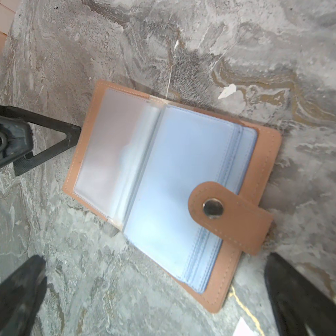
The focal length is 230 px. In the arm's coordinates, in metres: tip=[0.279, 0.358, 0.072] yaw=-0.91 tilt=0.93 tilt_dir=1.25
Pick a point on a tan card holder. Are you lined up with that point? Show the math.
Tan card holder: pixel (161, 184)
Where the gripper would land if lowered straight down: (208, 250)
Offset right in the picture ≈ -0.029 m
Offset up in the picture ≈ 0.036 m
Picture right, in the arm's axes = (cos(yaw), sin(yaw)) = (cos(-0.91), sin(-0.91)) = (0.614, -0.790)
Picture up, in the arm's axes = (-sin(yaw), cos(yaw)) = (0.790, 0.614)
Move = offset right × picture right + offset up × picture up = -0.029 × (0.614, -0.790) + 0.036 × (0.790, 0.614) = (0.011, 0.045) m
Target = tip + move = (0.279, 0.358) + (0.011, 0.045) = (0.290, 0.403) m
Length of the move = √(0.011² + 0.045²) = 0.046 m
Lined up (within 0.02 m)? 0.046 ≥ 0.02, so no
